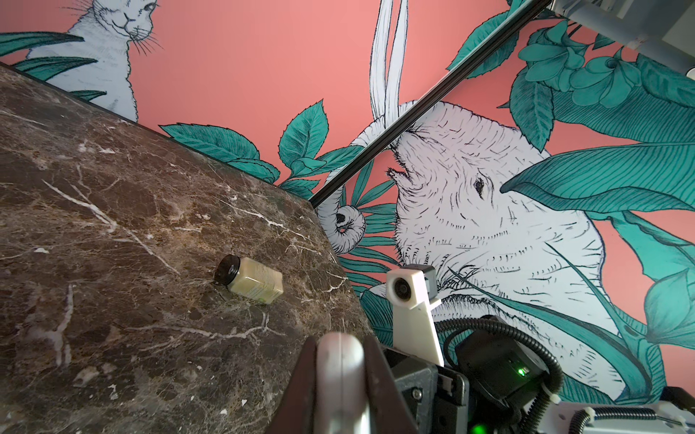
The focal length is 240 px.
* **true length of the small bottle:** 110 mm
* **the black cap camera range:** 363 mm
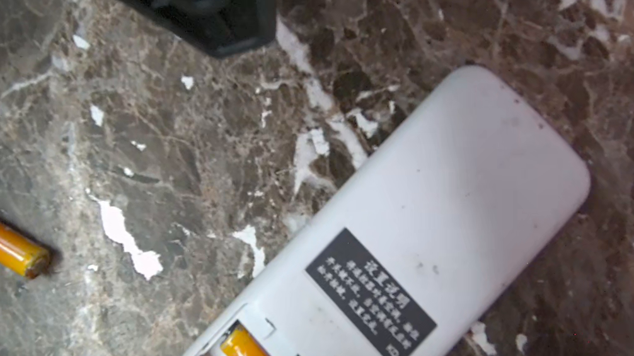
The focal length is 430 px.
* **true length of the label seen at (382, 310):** 37 mm
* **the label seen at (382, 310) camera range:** 123 mm
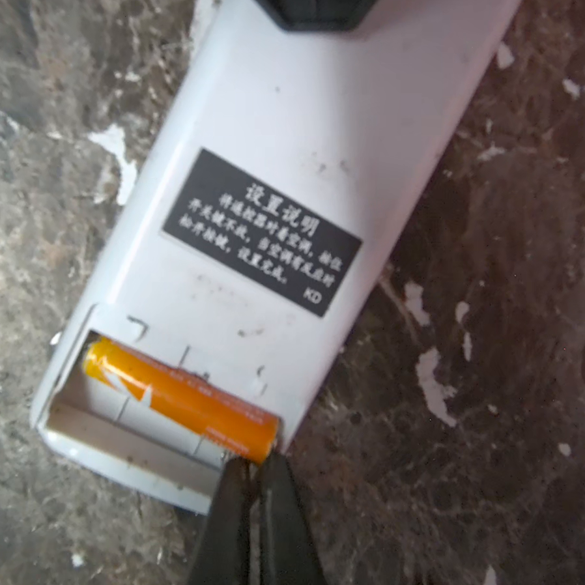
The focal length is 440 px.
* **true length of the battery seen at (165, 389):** 42 mm
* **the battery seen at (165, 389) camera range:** 89 mm
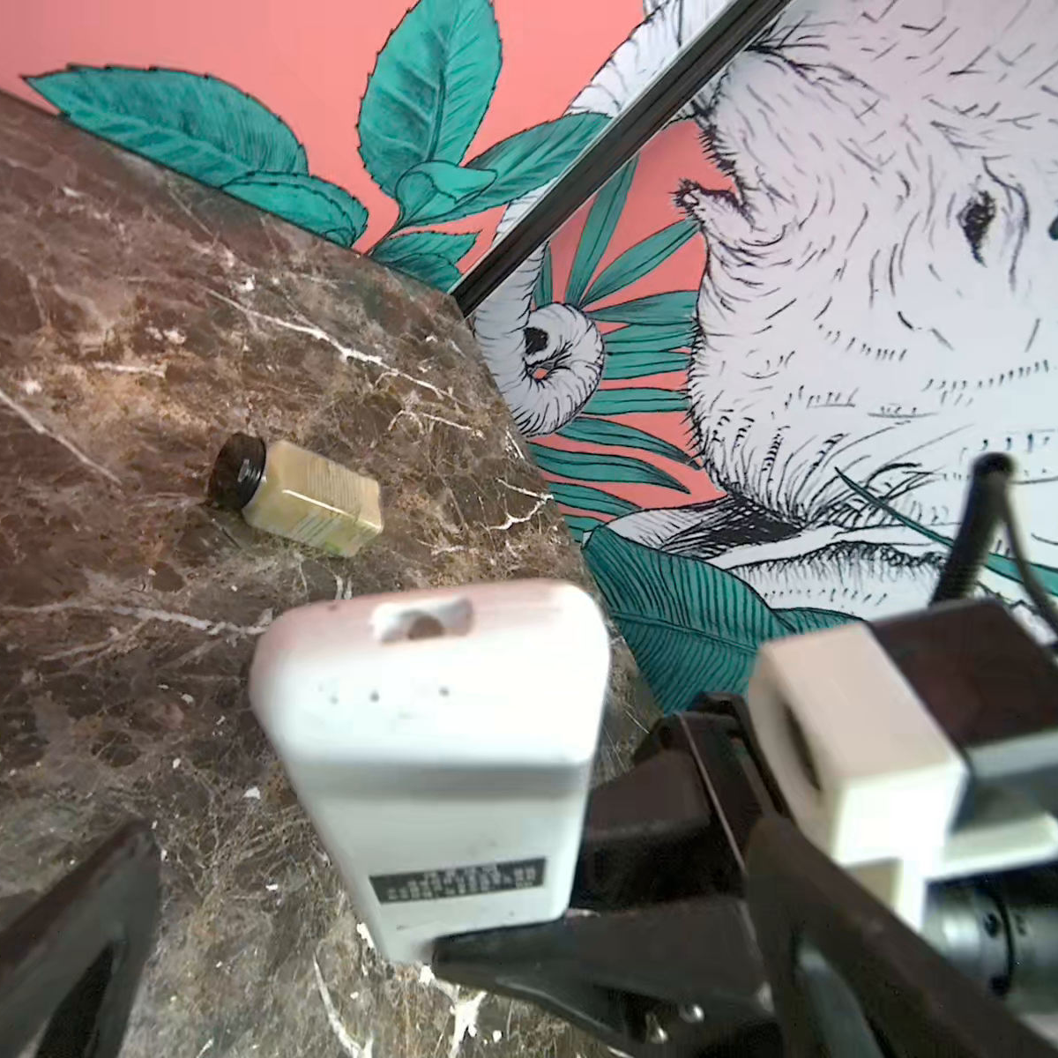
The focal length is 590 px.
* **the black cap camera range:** 338 mm
